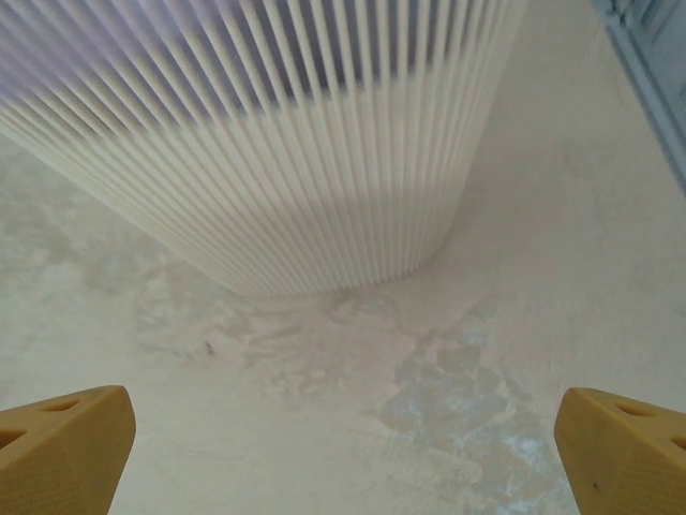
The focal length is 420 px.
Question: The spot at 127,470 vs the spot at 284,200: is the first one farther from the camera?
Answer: yes

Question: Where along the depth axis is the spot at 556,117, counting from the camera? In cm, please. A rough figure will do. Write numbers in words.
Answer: thirty-six centimetres

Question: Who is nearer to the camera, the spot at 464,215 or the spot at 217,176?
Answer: the spot at 217,176

